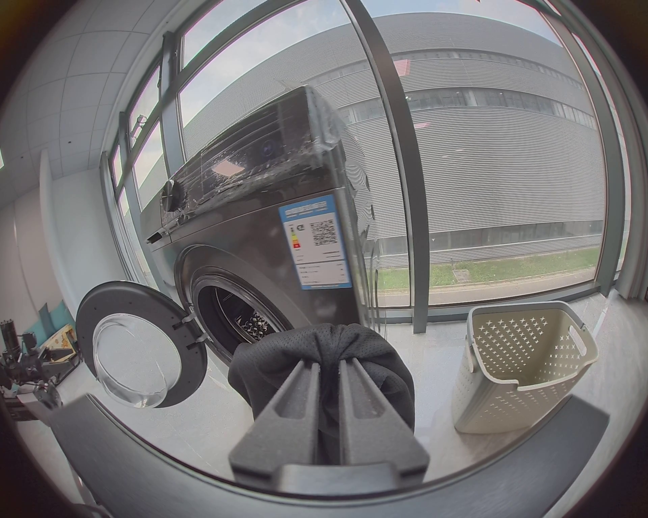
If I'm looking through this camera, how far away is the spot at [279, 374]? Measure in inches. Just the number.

3.2

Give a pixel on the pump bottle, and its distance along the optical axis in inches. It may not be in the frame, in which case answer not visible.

not visible

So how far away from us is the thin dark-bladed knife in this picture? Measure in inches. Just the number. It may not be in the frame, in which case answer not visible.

not visible

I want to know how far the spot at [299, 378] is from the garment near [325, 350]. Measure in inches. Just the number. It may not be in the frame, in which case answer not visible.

0.7

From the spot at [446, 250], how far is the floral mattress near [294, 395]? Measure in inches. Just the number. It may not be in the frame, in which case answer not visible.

not visible

